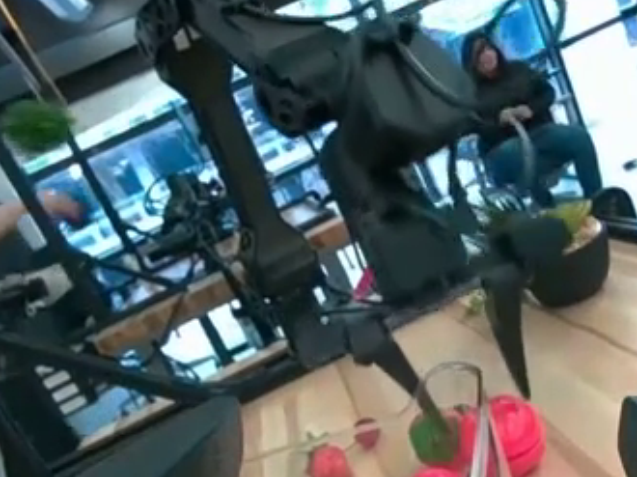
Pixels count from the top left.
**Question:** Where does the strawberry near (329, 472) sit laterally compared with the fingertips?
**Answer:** left 2.3 inches

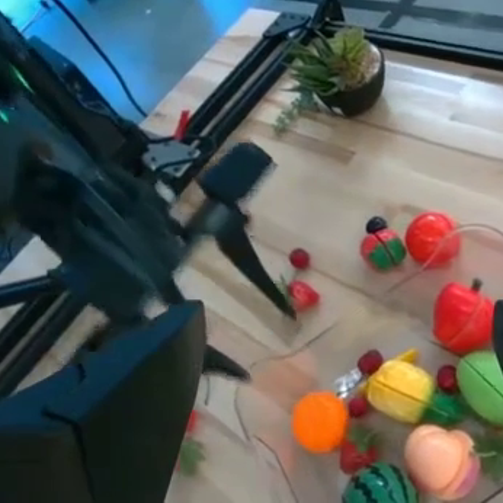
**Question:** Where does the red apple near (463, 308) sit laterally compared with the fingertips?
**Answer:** right 4.5 inches

